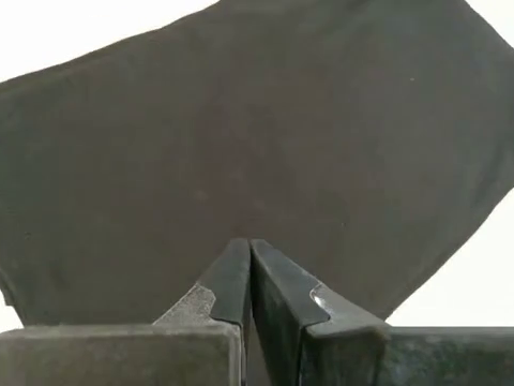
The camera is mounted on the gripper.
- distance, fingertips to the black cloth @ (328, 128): 0.169 meters.
